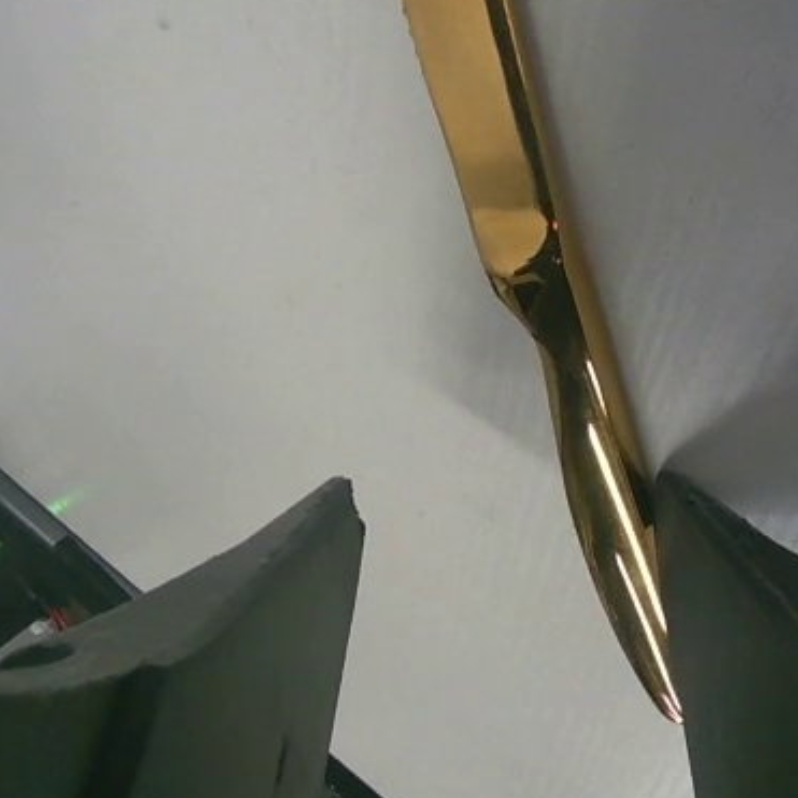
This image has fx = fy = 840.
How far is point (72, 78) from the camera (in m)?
0.19
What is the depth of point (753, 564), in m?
0.10
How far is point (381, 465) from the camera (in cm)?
20.5
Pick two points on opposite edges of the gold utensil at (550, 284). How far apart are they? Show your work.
True size ~ 1.5 cm
Edges: (502, 298), (588, 274)
Apparent size = sqrt((588 - 502)**2 + (298 - 274)**2) = 89 px
